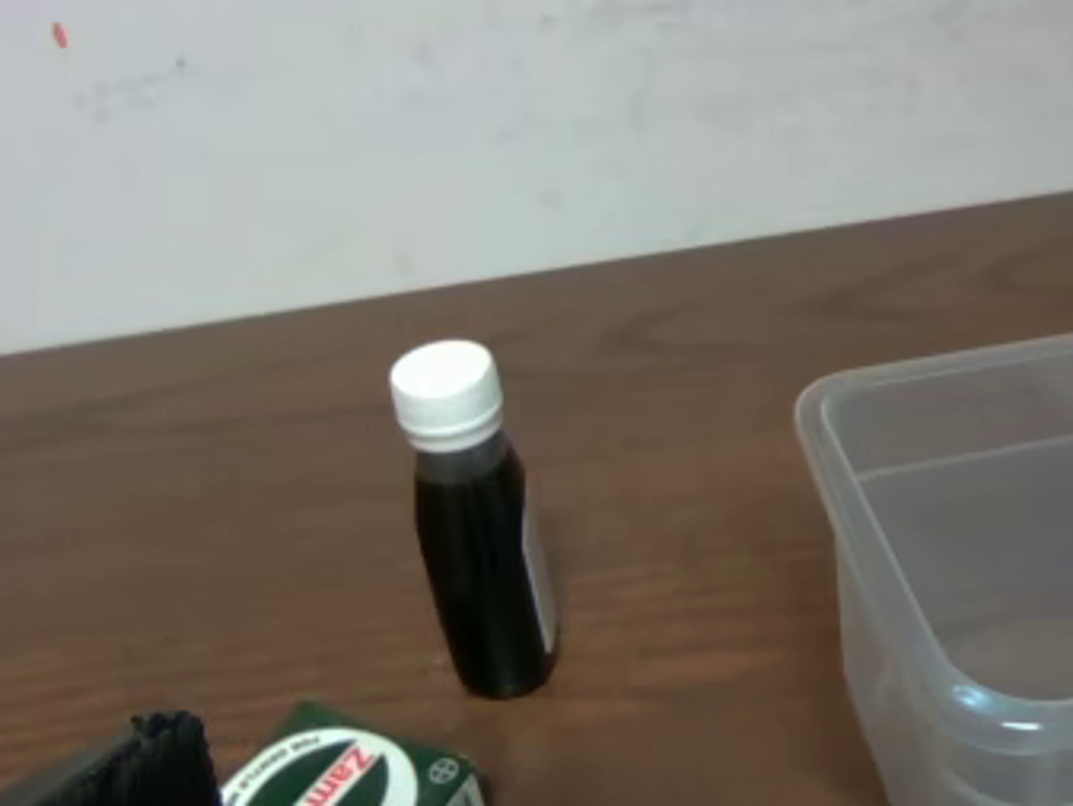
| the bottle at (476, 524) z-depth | 298 mm |
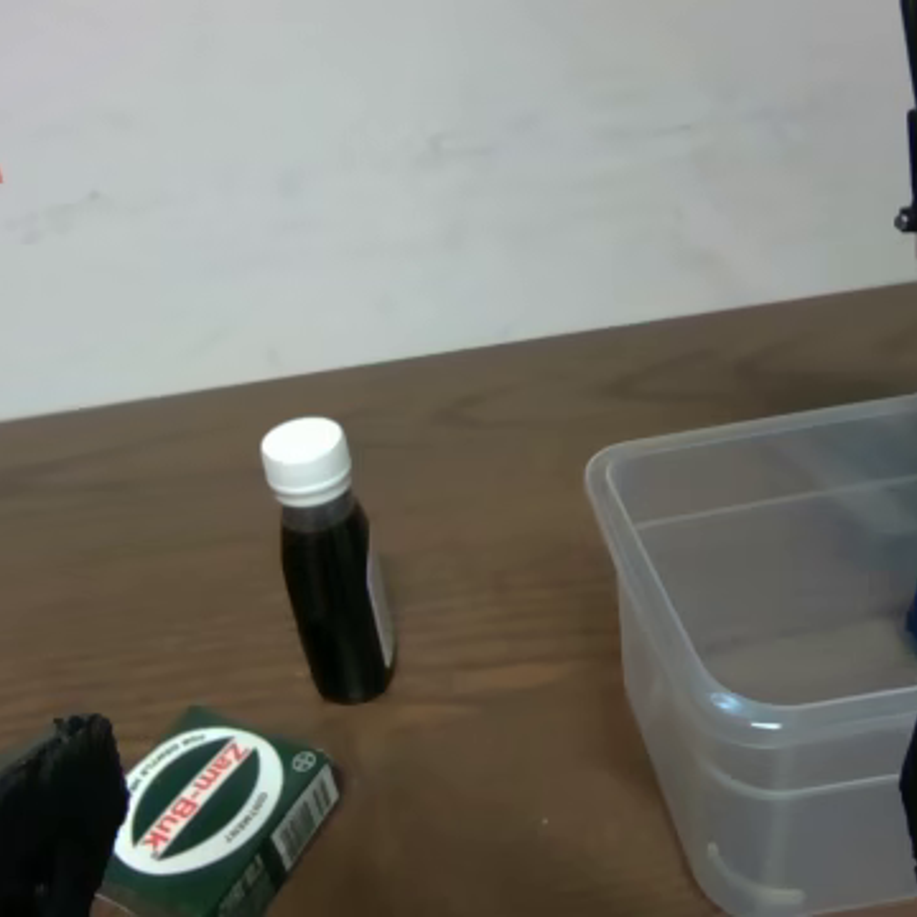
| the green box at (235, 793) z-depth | 268 mm |
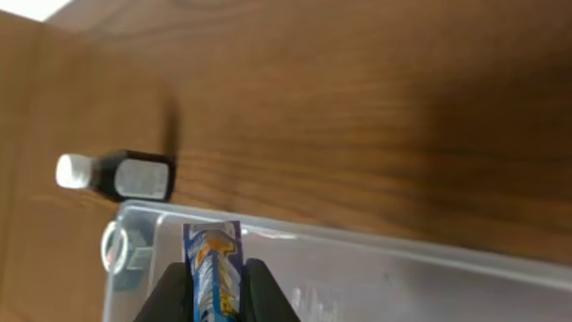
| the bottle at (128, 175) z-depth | 457 mm |
